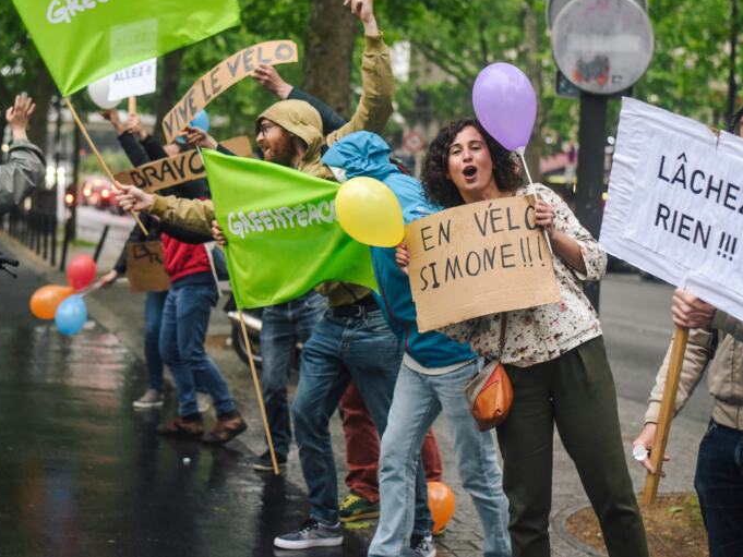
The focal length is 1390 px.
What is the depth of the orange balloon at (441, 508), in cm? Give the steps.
Endpoints: (438, 481), (438, 534)
True size ≈ 24.6 cm
Size in the image = 534 − 481 = 53 px
Depth = focal length × true size ÷ size in the image = 1390 × 24.6 ÷ 53 = 645.2 cm
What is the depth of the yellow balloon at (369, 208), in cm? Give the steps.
Endpoints: (370, 177), (370, 247)
True size ≈ 24.6 cm
Size in the image = 247 − 177 = 70 px
Depth = focal length × true size ÷ size in the image = 1390 × 24.6 ÷ 70 = 488.5 cm
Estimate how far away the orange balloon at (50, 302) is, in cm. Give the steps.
Endpoints: (62, 285), (36, 318)
True size ≈ 33.4 cm
Size in the image = √((62 − 36)² + (318 − 285)²) = 42 px
Depth = focal length × true size ÷ size in the image = 1390 × 33.4 ÷ 42 = 1105.4 cm
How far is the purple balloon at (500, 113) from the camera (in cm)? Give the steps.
Endpoints: (508, 63), (509, 151)
True size ≈ 29.6 cm
Size in the image = √((509 − 508)² + (151 − 63)²) = 88 px
Depth = focal length × true size ÷ size in the image = 1390 × 29.6 ÷ 88 = 467.5 cm
